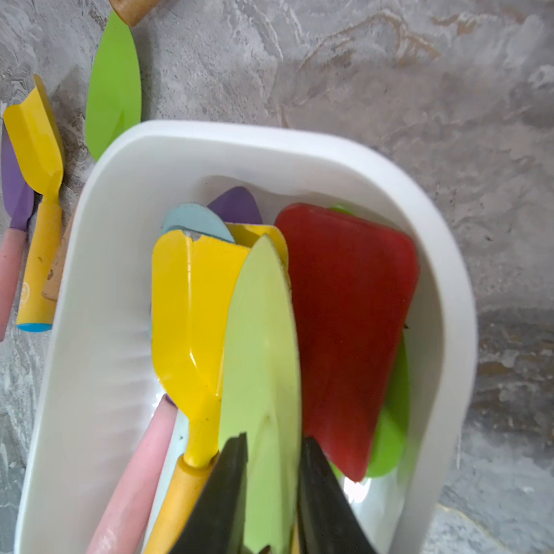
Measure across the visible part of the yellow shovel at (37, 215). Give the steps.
Physical size ≈ 20.1 cm
Edges: (30, 92), (45, 330)
Size in pixels = √((45 − 30)² + (330 − 92)²) = 238 px
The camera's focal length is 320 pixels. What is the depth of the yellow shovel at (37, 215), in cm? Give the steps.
Distance from the camera = focal length × physical size ÷ size in pixels = 320 × 20.1 ÷ 238 = 27.0 cm
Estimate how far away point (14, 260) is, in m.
0.311
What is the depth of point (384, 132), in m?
0.142
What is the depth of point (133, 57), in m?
0.222
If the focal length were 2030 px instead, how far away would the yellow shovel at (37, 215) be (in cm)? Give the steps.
Distance from the camera = focal length × physical size ÷ size in pixels = 2030 × 20.1 ÷ 238 = 171.4 cm
